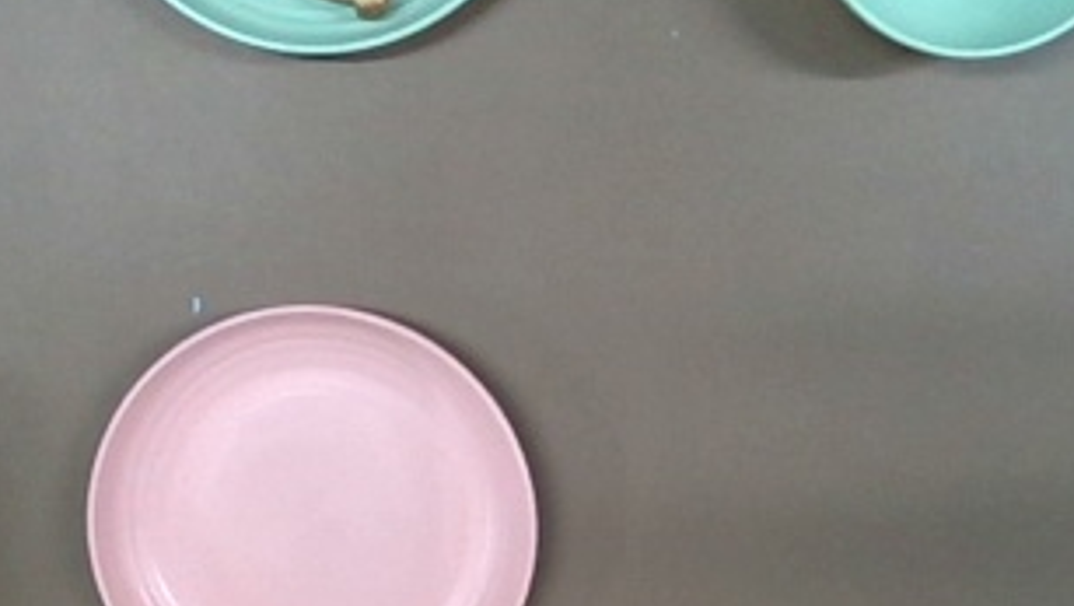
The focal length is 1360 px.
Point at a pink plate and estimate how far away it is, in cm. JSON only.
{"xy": [313, 527], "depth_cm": 62.0}
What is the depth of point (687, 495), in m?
0.61
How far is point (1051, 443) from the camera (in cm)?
59.7
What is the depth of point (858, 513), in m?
0.61
